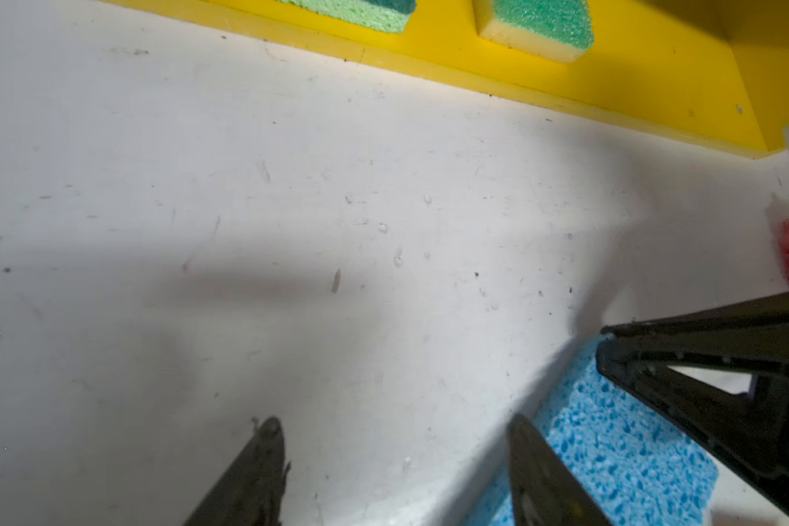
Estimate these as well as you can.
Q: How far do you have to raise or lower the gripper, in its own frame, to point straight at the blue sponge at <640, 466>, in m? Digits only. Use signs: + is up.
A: -0.082
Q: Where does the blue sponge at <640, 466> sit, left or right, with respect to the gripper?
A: right
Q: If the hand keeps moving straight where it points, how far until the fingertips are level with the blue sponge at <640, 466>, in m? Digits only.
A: 0.041
